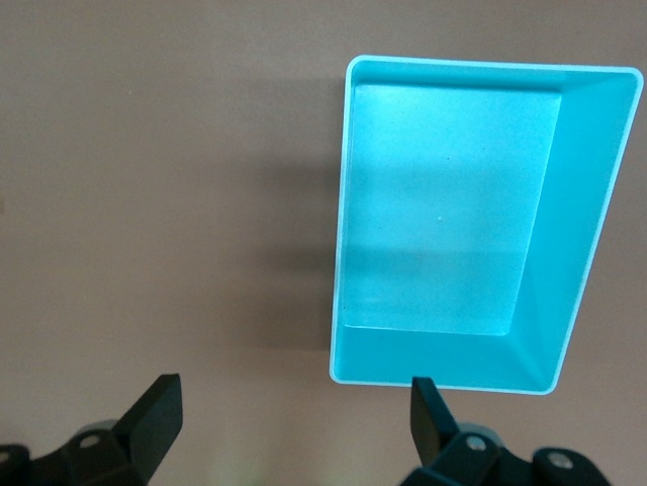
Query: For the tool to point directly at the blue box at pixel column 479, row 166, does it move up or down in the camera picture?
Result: up
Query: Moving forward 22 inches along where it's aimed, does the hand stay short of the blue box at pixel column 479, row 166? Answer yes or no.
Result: no
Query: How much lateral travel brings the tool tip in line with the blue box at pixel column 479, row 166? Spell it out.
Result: right by seven inches
